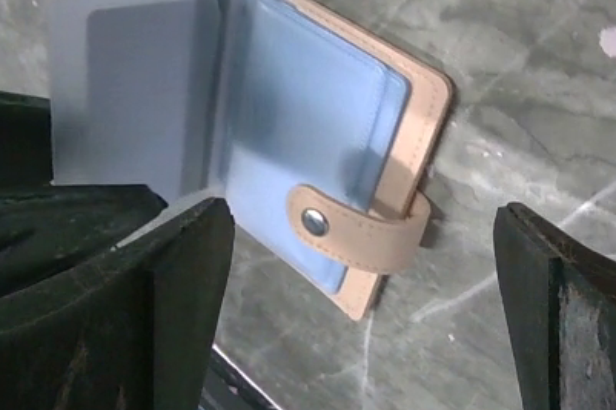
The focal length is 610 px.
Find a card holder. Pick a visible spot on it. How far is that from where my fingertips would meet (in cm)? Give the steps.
Where the fingertips would meet: at (373, 205), depth: about 14.9 cm
Card holder: at (202, 76), depth: about 21.1 cm
Forward = object depth - fingertip depth = 21.1 - 14.9 = 6.2 cm
Right of the fingertips: about -6.1 cm
Down from the fingertips: about -3.8 cm
Distance = sqrt(forward^2 + right^2 + down^2) = sqrt(6.2^2 + (-6.1)^2 + (-3.8)^2) = 9.5 cm
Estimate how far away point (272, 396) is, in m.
0.290
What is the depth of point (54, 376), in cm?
6.9
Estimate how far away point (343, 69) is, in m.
0.184
